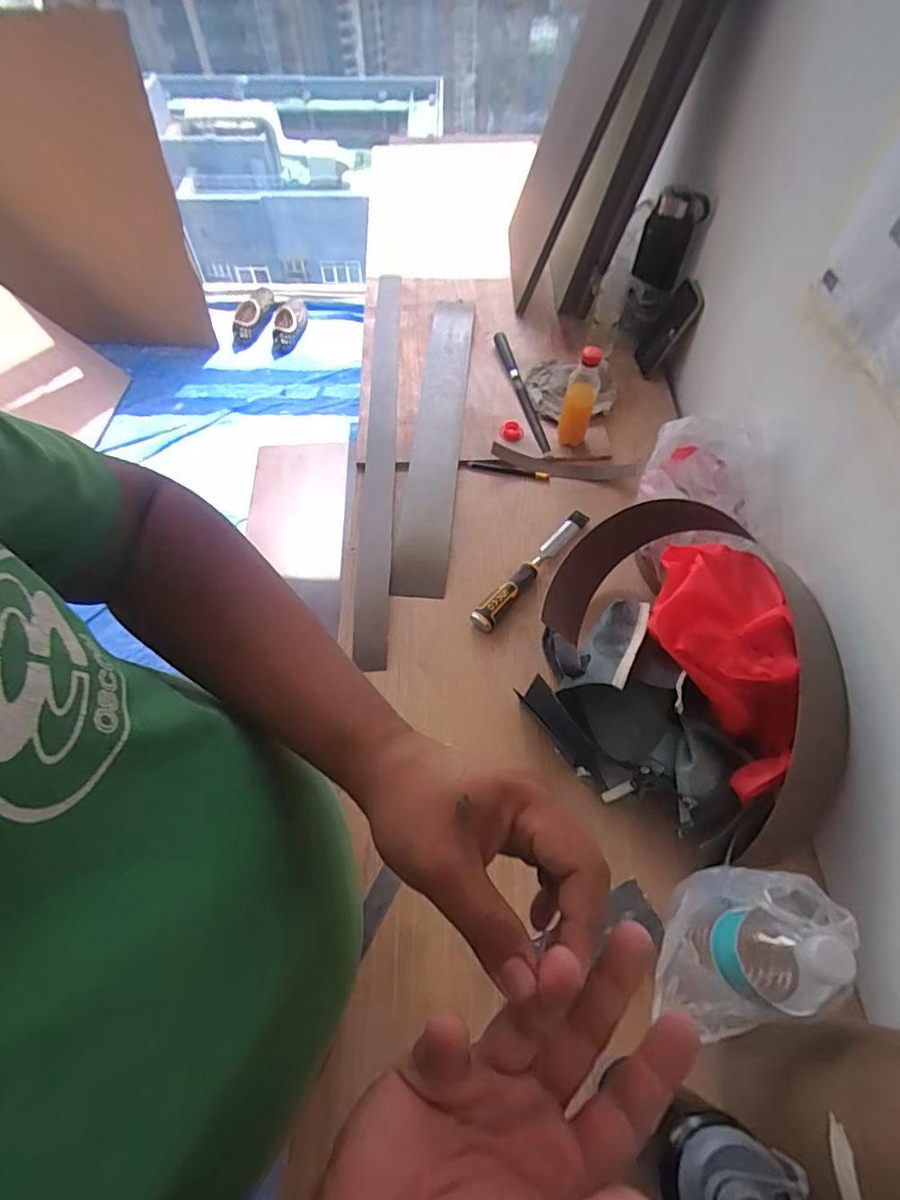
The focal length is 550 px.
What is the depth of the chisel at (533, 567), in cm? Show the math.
Endpoints: (476, 627), (587, 516)
Actual size: about 24.2 cm
Size in pixels = sqrt((587 - 476)^2 + (627 - 516)^2) = 157 px
Depth = focal length * actual size / size in pixels = 550 * 24.2 / 157 = 84.8 cm
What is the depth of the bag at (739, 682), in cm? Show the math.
Endpoints: (665, 547), (786, 775)
Actual size: about 30.2 cm
Size in pixels = sqrt((786 - 665)^2 + (775 - 547)^2) = 258 px
Depth = focal length * actual size / size in pixels = 550 * 30.2 / 258 = 64.4 cm
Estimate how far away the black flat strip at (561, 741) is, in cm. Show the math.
Endpoints: (528, 686), (605, 785)
Actual size: about 15.7 cm
Size in pixels = sqrt((605 - 528)^2 + (785 - 686)^2) = 125 px
Depth = focal length * actual size / size in pixels = 550 * 15.7 / 125 = 69.1 cm
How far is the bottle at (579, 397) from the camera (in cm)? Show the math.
Endpoints: (595, 345), (565, 448)
Actual size: about 17.6 cm
Size in pixels = sqrt((595 - 565)^2 + (448 - 345)^2) = 107 px
Depth = focal length * actual size / size in pixels = 550 * 17.6 / 107 = 90.5 cm
